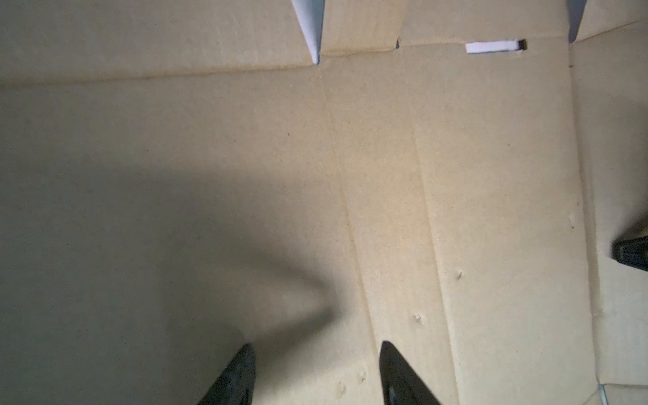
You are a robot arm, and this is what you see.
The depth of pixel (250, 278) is 4.0 inches.
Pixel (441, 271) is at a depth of 5.4 inches.
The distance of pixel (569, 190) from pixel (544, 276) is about 2.8 inches.
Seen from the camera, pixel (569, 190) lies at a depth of 7.3 inches.
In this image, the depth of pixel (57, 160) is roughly 3.1 inches.
